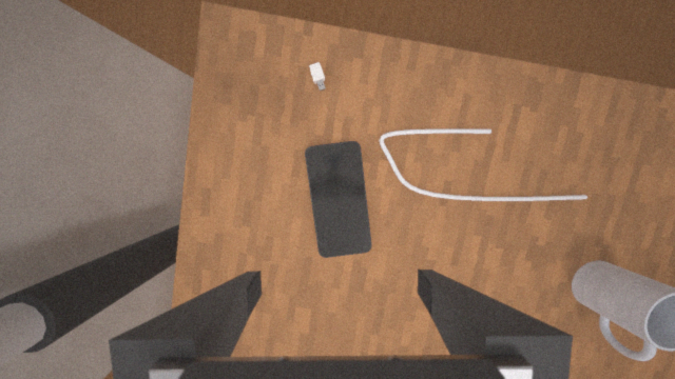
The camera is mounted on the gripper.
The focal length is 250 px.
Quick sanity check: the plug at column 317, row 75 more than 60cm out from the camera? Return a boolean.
False
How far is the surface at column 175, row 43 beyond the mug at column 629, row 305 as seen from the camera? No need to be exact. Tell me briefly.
Estimated 84cm.
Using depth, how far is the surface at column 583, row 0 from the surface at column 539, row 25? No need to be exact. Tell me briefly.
Estimated: 22cm.
